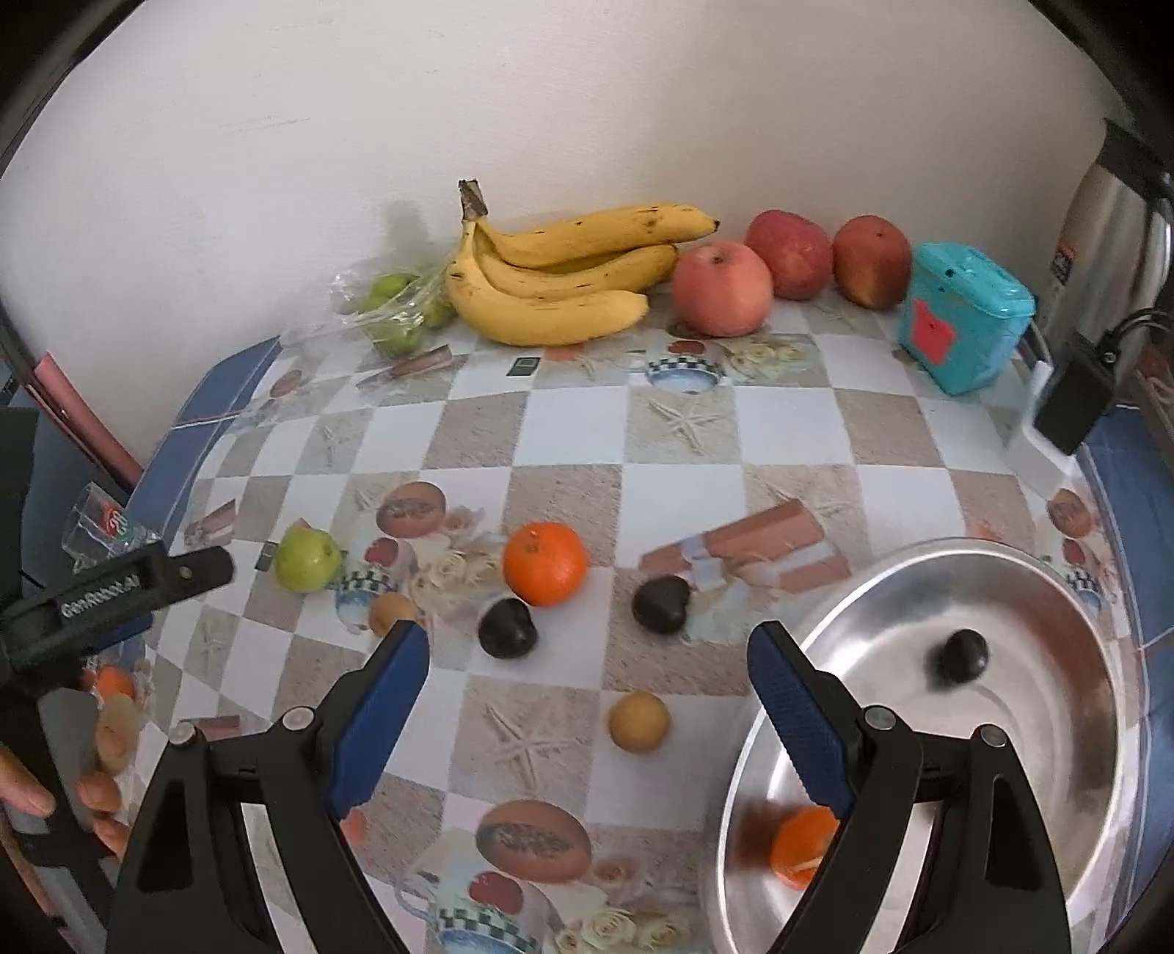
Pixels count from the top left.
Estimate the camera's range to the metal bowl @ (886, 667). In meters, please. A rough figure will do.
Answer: It's roughly 0.16 meters from the lens.
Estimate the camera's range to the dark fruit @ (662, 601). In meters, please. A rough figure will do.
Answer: It's roughly 0.19 meters from the lens.
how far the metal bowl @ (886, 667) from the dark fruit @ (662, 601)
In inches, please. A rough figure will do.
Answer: It comes to 4 inches.
